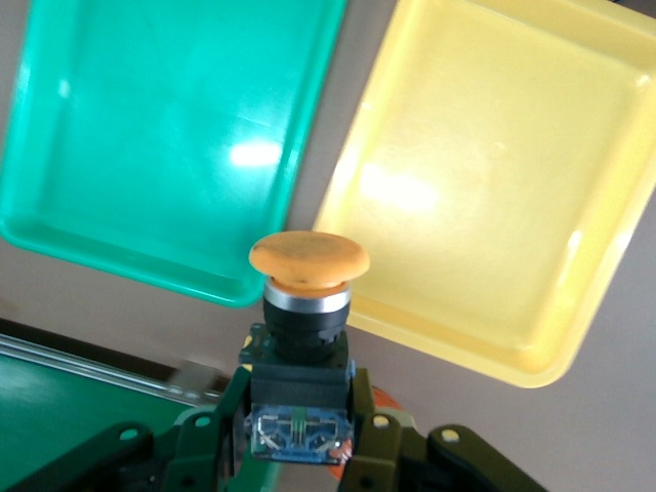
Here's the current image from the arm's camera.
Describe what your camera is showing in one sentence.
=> A black gripper holds a push button with an orange mushroom-shaped cap in front of a green tray and a yellow tray on a greyish surface.
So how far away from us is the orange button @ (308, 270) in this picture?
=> ~12.6 centimeters
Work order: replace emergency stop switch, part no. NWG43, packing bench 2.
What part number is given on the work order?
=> The part number is NWG43.
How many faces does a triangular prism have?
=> Five faces
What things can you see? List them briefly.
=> Orange-capped button, green tray, yellow tray, black gripper fingers
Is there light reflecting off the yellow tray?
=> Yes, there is.
